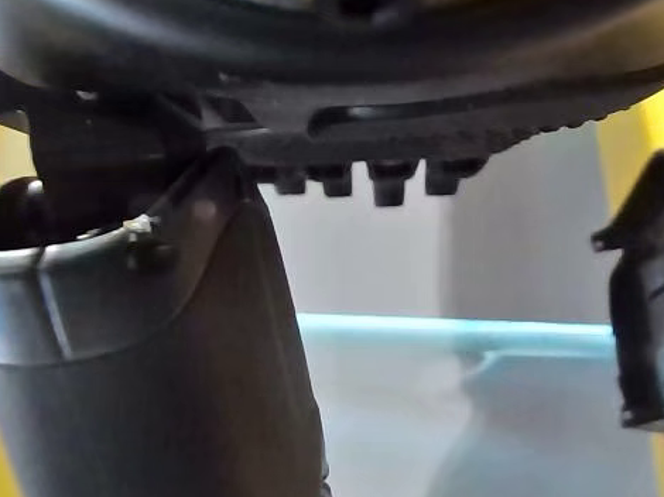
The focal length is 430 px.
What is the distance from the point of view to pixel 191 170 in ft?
0.211

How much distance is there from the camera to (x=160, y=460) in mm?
62

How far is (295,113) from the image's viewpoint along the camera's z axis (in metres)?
0.060

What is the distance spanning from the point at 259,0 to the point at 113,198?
3.7 centimetres

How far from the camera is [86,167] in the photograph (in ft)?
0.204

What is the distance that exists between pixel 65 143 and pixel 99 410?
0.038m

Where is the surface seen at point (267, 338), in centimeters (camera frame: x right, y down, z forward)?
(-1.1, 1.6, 7.7)

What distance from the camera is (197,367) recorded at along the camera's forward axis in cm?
6.2

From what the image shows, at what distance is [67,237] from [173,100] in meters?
0.028

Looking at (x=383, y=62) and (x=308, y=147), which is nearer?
(x=383, y=62)

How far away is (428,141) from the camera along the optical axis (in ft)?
0.244

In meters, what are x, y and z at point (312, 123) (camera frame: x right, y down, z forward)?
(-0.003, -0.019, 0.063)

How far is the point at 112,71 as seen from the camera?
0.055 meters

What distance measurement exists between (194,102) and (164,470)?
5.4cm

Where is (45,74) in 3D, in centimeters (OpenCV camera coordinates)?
(-4.0, -2.4, 5.7)

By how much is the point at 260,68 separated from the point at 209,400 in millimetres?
47

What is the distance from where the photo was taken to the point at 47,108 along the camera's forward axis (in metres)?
0.061

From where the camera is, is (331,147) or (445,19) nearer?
(445,19)

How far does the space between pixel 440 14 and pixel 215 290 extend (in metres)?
0.049

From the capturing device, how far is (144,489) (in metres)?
0.064
